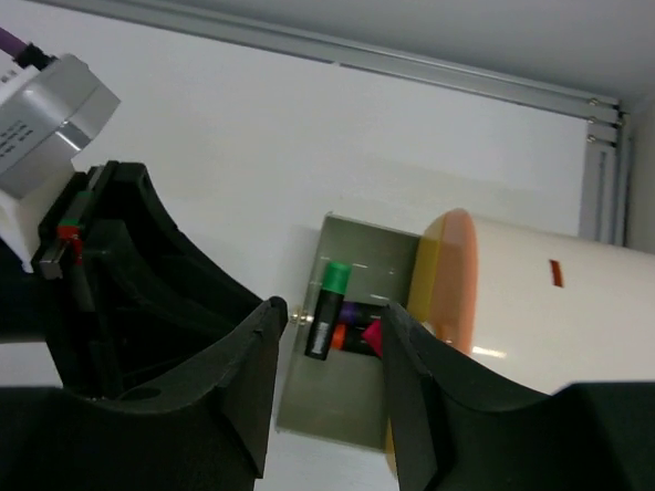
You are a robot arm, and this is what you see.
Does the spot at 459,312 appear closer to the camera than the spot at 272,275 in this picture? Yes
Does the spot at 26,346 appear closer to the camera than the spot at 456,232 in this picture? No
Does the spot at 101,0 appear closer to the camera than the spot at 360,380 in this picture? No
